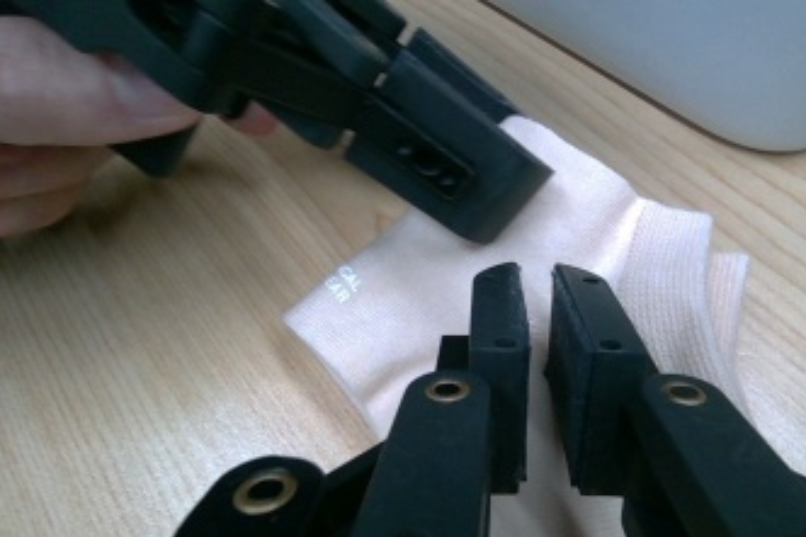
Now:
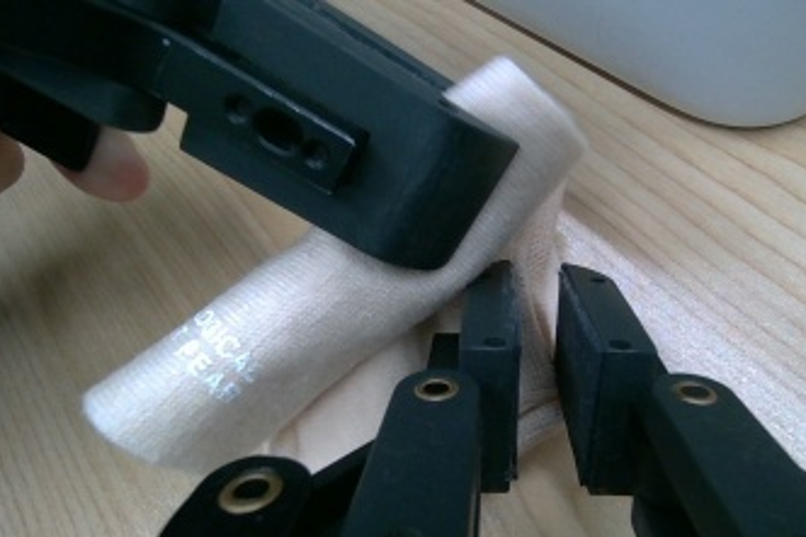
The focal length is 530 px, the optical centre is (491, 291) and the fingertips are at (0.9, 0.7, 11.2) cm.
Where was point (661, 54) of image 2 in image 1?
[701, 82]
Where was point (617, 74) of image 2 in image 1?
[655, 96]
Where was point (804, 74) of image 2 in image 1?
out of view
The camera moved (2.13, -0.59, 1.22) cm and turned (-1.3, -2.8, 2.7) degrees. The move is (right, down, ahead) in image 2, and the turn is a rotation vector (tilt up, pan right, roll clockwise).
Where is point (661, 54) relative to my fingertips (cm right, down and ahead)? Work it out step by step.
Match in image 1: (701, 82)
Lens distortion: small
Corrected for the turn = (701, 82) rotated by (1.3, 2.8, -2.7) degrees = (723, 53)
Disparity in x = 723 - 661 = 62 px
Pixels from centre = 723 - 491 = 232 px
Depth = (focal length * move right - pixels from centre * move ahead) / disparity = (530 * 2.13 - 232 * 1.22) / 62 = (1128.9 - 283.04) / 62 = 845.86 / 62 = 13.6 cm
Right of the camera = (x - centre x) * depth / focal length = (661 - 491) * 13.6 / 530 = 4.4 cm
Down from the camera = (y - centre y) * depth / focal length = (54 - 291) * 13.6 / 530 = -6.1 cm
Offset = (right, down, depth) - fingertips = (4.4, -6.1, 13.6) - (0.9, 0.7, 11.2) = (3.5, -6.8, 2.4) cm
Between the fingers? no
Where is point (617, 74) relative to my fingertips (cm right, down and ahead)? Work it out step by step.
Match in image 1: (655, 96)
Lens distortion: small
Corrected for the turn = (655, 96) rotated by (1.3, 2.8, -2.7) degrees = (675, 71)
Disparity in x = 675 - 617 = 58 px
Pixels from centre = 675 - 491 = 184 px
Depth = (focal length * move right - pixels from centre * move ahead) / disparity = (530 * 2.13 - 184 * 1.22) / 58 = (1128.9 - 224.48) / 58 = 904.42 / 58 = 15.6 cm
Right of the camera = (x - centre x) * depth / focal length = (617 - 491) * 15.6 / 530 = 3.7 cm
Down from the camera = (y - centre y) * depth / focal length = (74 - 291) * 15.6 / 530 = -6.4 cm
Offset = (right, down, depth) - fingertips = (3.7, -6.4, 15.6) - (0.9, 0.7, 11.2) = (2.8, -7.1, 4.4) cm
Between the fingers? no
